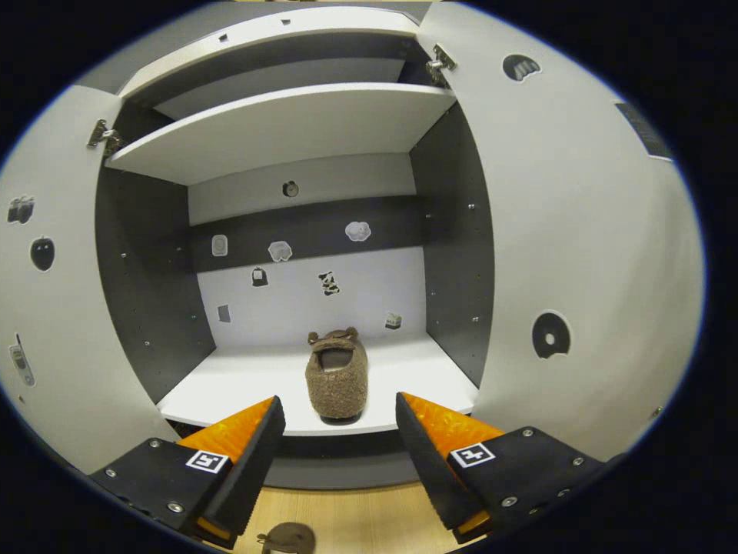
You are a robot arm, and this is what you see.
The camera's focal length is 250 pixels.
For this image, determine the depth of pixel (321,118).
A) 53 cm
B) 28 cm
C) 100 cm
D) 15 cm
B
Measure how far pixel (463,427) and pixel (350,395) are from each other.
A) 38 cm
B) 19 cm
B
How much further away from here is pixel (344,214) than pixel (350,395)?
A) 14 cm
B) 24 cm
B
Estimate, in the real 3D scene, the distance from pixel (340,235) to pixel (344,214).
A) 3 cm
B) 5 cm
B
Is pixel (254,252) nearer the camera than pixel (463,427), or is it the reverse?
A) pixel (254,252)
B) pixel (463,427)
B
